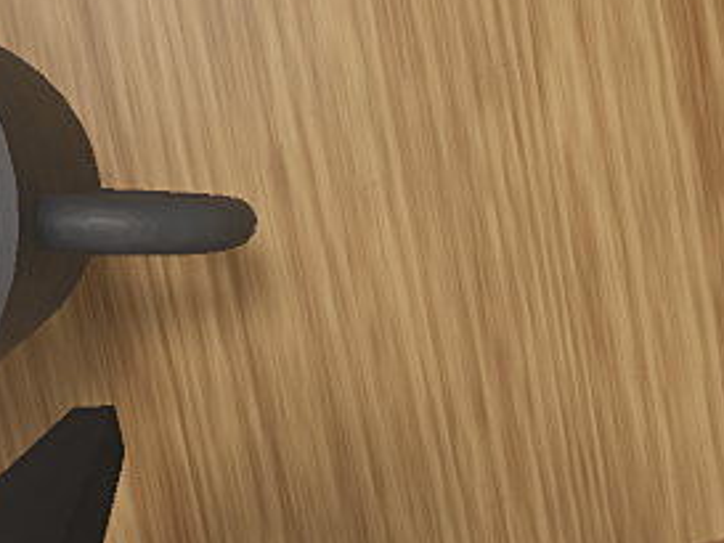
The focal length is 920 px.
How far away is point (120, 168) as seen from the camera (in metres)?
0.23

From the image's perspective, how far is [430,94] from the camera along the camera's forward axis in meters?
0.24

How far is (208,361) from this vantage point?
0.799 feet

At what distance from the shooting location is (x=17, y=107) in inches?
6.06

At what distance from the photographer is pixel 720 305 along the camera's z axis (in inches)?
10.43

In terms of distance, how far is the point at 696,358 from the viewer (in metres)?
0.27

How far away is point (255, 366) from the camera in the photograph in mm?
246

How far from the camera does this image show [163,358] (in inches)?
9.51

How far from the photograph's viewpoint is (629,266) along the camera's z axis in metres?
0.26
